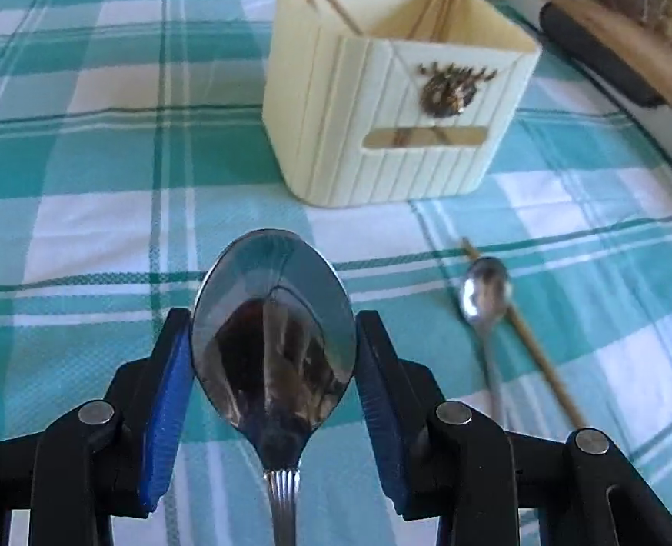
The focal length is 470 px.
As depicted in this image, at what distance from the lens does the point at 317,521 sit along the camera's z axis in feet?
0.640

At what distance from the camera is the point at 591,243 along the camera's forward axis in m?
0.353

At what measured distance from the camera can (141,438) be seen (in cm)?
7.3

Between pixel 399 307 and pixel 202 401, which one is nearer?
pixel 202 401

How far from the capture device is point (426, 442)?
7.9 centimetres

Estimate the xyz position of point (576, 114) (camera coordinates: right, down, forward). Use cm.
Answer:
(29.1, -17.3, 49.1)

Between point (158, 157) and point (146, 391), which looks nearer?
point (146, 391)

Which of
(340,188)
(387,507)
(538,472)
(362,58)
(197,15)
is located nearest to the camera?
(538,472)

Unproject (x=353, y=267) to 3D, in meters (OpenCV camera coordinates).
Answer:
(0.011, -0.003, 0.289)

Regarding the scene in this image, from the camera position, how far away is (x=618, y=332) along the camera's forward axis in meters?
0.301

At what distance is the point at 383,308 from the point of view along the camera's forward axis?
27.5cm

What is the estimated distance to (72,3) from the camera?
0.443 metres

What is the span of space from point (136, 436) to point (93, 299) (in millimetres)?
188

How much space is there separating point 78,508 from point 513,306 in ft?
0.919

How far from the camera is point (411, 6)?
0.328 meters

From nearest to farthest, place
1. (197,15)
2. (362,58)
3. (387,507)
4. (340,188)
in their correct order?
1. (387,507)
2. (362,58)
3. (340,188)
4. (197,15)

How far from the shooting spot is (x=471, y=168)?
0.328 metres

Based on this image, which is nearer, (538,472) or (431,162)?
(538,472)

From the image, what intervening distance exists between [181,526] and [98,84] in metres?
0.352

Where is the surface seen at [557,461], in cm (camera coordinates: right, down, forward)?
(4.1, 3.5, 7.6)

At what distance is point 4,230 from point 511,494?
0.975 ft

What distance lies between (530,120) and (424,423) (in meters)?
0.452

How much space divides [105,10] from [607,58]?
65.1 cm
